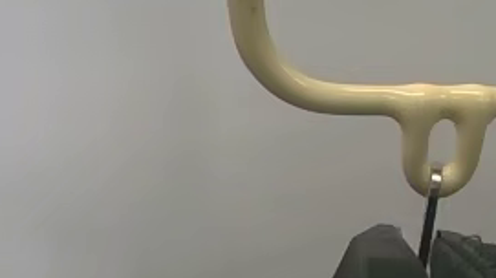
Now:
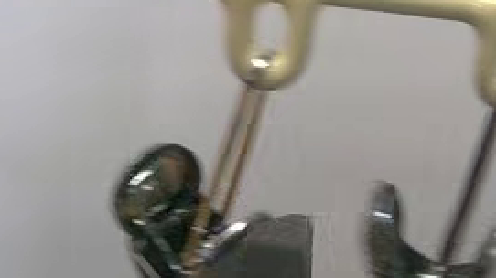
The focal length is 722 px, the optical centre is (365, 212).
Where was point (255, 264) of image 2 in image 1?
on the gripper
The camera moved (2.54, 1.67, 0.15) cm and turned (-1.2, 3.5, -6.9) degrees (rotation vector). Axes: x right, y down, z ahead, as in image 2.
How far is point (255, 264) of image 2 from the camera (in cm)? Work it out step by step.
In image 1: it moves with the camera, so can't triangulate
Depth by eye ≈ 8.3 cm
